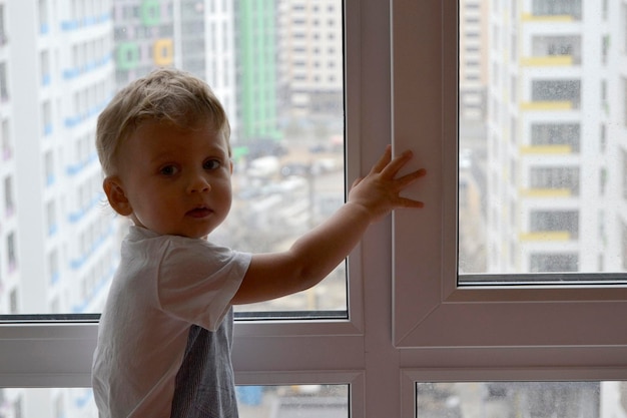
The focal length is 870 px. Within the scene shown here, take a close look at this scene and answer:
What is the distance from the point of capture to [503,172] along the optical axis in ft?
4.37

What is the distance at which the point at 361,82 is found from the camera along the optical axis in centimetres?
131

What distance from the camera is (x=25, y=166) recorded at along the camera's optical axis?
1383 mm

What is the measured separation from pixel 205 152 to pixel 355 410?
0.50 m

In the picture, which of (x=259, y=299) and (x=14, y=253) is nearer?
(x=259, y=299)

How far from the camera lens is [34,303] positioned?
1.41 metres

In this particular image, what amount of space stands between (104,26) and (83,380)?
56 centimetres

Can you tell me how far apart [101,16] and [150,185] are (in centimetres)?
33

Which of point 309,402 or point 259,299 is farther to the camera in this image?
point 309,402

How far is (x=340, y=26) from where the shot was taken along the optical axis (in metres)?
1.31

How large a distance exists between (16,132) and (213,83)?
326 mm

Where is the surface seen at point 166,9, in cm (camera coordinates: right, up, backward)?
(-22, 31, -133)

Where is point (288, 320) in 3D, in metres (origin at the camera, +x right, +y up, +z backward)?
(-0.04, -0.18, -1.38)

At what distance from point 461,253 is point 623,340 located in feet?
0.92

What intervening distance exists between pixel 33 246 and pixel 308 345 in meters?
0.47

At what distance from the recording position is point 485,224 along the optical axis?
1.35m

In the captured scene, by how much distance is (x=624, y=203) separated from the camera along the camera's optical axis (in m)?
1.33

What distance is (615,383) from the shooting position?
4.58ft

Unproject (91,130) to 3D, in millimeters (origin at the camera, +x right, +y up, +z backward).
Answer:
(-353, 124, -1378)

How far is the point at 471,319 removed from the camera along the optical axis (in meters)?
1.33

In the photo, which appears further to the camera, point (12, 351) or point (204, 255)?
point (12, 351)
